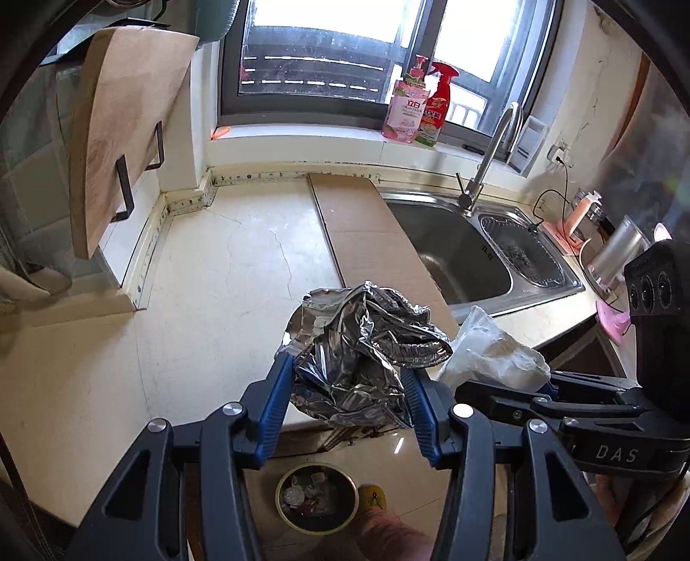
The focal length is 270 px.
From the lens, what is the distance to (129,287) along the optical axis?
0.290 meters

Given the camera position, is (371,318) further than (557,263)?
No

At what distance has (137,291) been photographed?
0.310 m

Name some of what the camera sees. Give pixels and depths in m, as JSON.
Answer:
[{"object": "pale tabletop", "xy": [215, 280], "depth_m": 0.369}]

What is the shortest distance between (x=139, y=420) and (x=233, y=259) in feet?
0.932

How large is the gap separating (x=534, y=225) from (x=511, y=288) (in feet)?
1.404

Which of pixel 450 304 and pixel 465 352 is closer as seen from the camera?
pixel 465 352

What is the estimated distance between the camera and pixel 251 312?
0.346 m

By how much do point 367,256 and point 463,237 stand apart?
0.402 metres

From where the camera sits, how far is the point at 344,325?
4.07 inches

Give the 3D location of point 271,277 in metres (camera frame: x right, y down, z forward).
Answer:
(-0.108, -0.023, 0.392)

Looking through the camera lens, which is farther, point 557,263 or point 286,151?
point 557,263

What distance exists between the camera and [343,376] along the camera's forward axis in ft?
0.323

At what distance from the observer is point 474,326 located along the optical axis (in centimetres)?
14.7

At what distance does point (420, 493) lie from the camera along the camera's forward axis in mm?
790

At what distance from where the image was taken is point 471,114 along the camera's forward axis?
0.708 metres

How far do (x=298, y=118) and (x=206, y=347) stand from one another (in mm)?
604

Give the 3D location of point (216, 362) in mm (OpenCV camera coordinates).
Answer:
(-154, 85, 290)
